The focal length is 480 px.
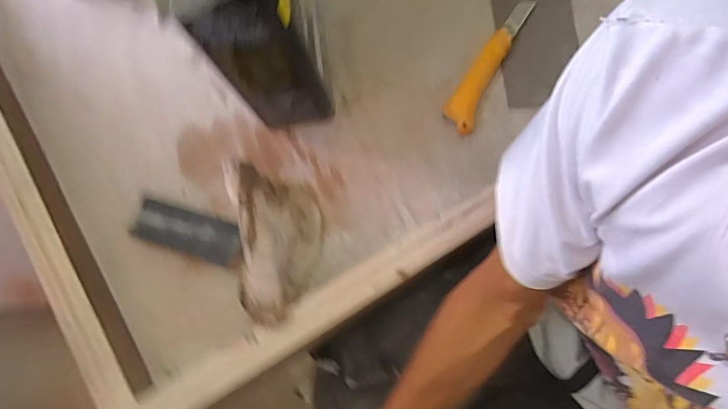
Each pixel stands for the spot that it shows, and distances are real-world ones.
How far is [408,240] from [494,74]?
226mm

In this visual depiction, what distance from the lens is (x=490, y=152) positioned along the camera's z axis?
527mm

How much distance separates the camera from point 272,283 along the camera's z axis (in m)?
0.48

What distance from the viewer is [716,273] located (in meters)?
0.19

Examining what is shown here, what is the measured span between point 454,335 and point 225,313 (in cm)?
25.1

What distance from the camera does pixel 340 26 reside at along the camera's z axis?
0.58 meters

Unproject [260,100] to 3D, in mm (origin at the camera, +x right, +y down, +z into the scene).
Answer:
(-103, -104, 497)

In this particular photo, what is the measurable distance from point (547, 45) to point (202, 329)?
0.51 m

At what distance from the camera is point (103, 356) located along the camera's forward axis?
1.650 ft

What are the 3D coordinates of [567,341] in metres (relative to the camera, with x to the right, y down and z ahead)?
(0.219, 0.148, 0.488)

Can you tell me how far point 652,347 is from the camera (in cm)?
26.8

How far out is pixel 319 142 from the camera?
559 millimetres

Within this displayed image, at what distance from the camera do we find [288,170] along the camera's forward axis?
55.9 cm

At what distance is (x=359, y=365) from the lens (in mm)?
532

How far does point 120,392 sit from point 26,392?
58.6 cm

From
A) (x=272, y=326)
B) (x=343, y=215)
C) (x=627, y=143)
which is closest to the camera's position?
(x=627, y=143)

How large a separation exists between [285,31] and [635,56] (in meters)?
0.27

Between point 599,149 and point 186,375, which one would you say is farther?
point 186,375

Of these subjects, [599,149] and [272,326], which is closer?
[599,149]

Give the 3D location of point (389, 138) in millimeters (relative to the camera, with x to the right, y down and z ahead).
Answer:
(31, -76, 549)

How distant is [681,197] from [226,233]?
1.446 ft

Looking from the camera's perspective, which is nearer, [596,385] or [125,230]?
[596,385]

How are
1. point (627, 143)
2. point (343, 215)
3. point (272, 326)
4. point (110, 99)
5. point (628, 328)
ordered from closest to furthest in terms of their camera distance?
point (627, 143), point (628, 328), point (272, 326), point (343, 215), point (110, 99)
